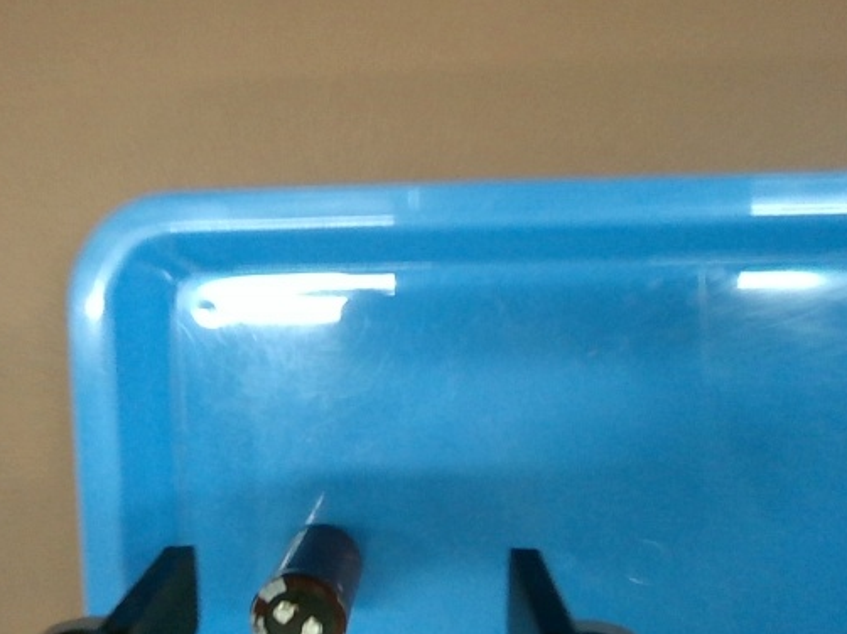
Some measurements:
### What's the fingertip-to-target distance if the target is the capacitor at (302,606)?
3 cm.

